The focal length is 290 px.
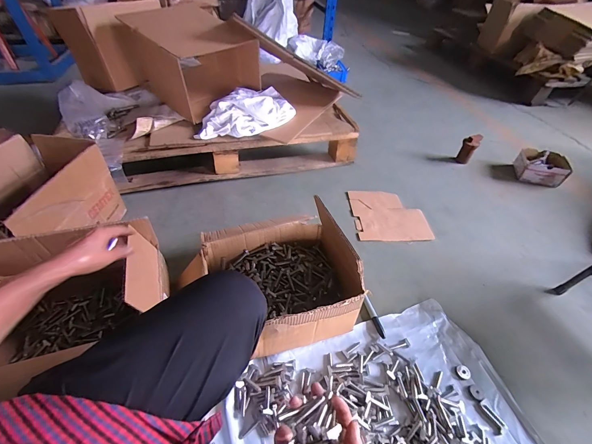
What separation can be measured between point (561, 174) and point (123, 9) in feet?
5.96

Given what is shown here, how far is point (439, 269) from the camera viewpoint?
923mm

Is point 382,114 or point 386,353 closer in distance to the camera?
point 386,353

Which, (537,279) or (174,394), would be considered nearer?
(174,394)

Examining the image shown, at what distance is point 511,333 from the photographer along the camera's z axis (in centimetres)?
78.9

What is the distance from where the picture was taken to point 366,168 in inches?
48.89

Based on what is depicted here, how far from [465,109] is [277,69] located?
1.25m

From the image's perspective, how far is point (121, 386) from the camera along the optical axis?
30.6 centimetres

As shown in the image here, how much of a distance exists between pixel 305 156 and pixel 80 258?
1012 mm

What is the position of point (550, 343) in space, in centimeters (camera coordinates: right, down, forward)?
(66.8, 31.9, 76.7)

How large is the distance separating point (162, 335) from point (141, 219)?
37.6 centimetres

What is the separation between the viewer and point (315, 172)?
1.25 m

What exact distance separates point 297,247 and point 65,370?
567 millimetres

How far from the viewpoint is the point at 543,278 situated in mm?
899

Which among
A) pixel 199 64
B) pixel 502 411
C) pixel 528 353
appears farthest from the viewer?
pixel 199 64

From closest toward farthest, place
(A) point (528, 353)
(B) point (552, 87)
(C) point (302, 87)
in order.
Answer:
(A) point (528, 353) < (C) point (302, 87) < (B) point (552, 87)

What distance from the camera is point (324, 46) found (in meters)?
2.25

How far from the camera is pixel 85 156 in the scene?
0.79 metres

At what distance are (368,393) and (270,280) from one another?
1.074ft

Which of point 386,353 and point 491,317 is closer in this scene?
point 386,353

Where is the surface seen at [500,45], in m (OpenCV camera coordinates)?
(1.436, -1.242, 2.083)

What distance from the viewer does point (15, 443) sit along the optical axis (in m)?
0.27

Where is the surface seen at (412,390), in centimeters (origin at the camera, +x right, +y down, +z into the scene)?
(25.5, 37.2, 63.9)
